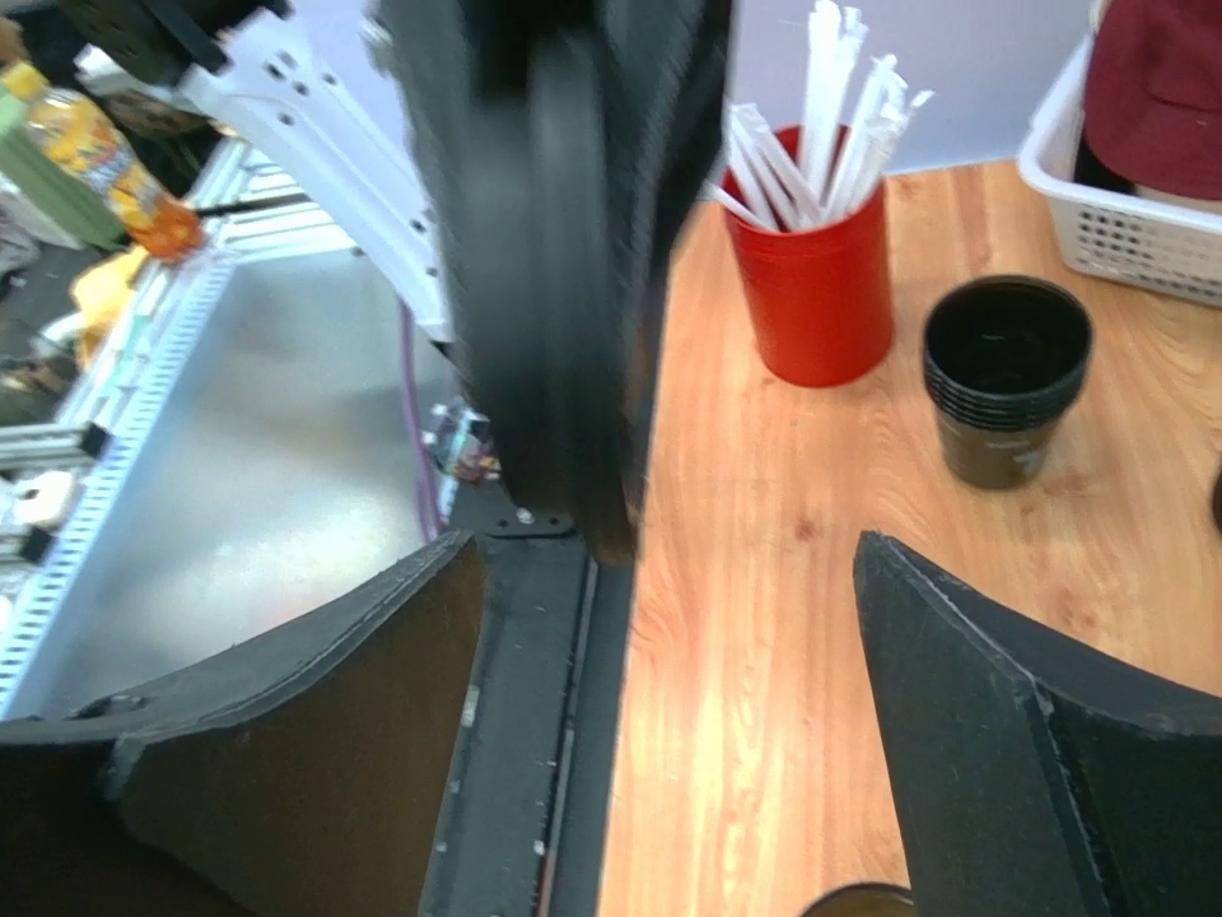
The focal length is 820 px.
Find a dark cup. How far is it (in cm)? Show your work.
Position in the image: (1006, 329)
Edges: (1007, 275), (1007, 487)
Size in the image = 487 - 275 = 212 px
True size ~ 13.1 cm
Distance from the camera = focal length * true size / size in the image = 820 * 13.1 / 212 = 50.7 cm
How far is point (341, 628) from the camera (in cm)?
9.7
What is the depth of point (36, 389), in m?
2.175
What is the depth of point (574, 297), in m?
0.119
